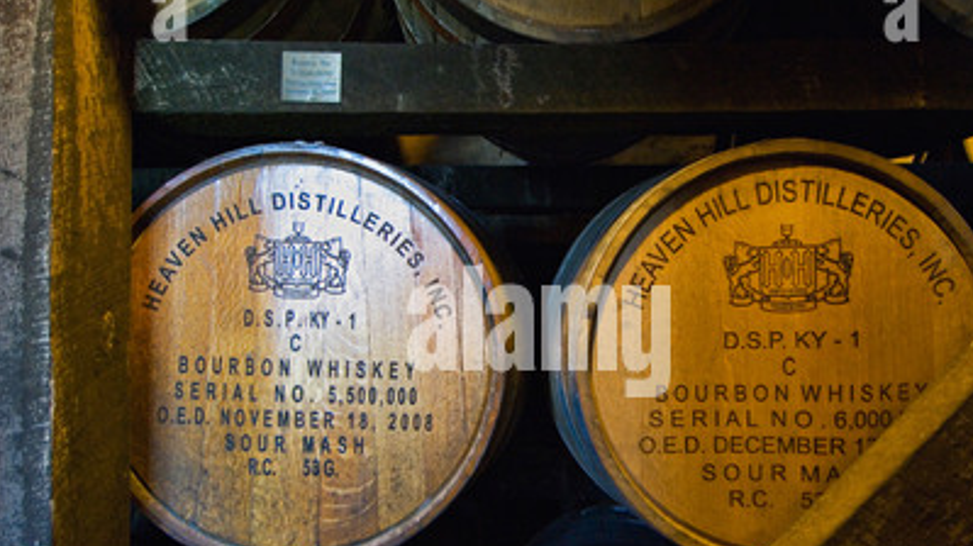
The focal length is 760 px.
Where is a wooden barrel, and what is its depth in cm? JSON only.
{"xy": [754, 335], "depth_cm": 93.2}
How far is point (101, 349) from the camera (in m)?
0.916
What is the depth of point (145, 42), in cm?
95.4
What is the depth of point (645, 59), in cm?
94.0
